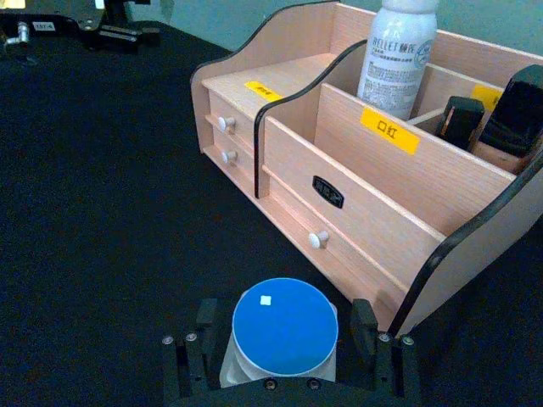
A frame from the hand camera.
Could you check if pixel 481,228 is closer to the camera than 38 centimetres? Yep.
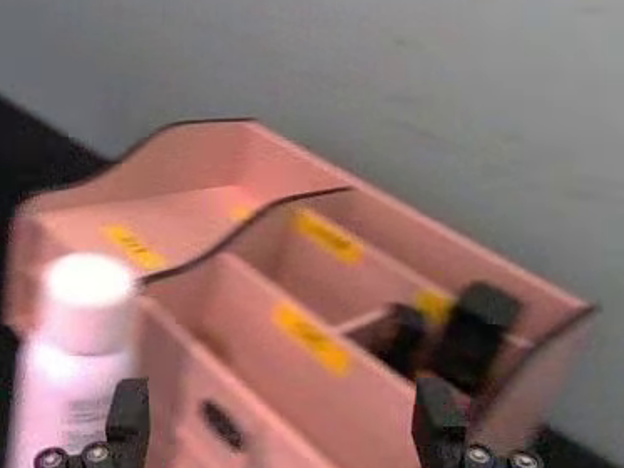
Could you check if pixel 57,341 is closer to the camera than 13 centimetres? Nope.
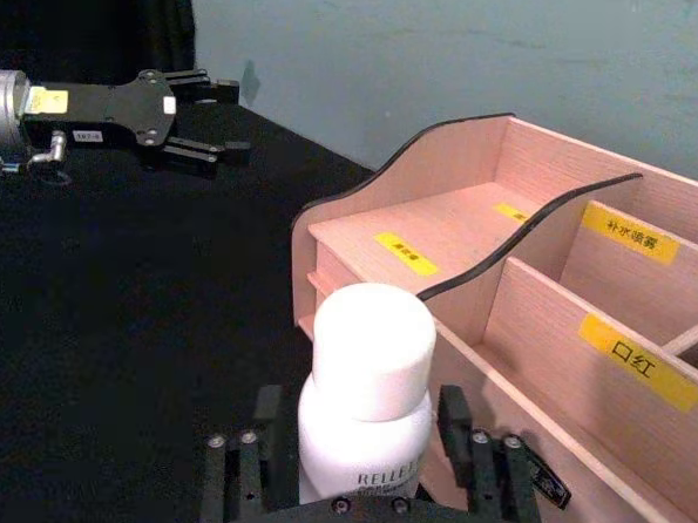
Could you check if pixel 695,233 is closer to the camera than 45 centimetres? Yep.
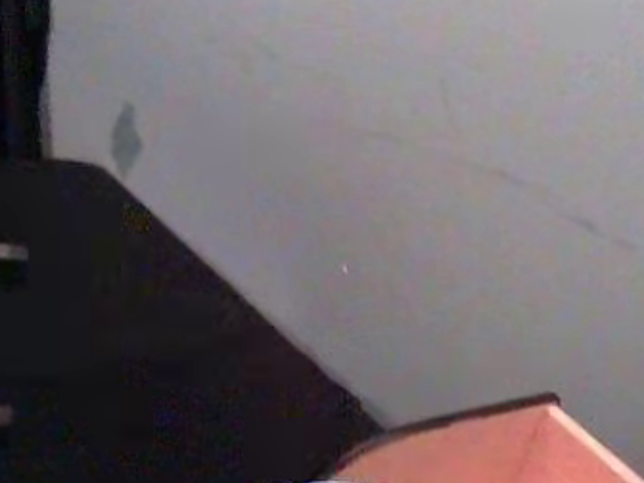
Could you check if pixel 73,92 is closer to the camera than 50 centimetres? Nope.
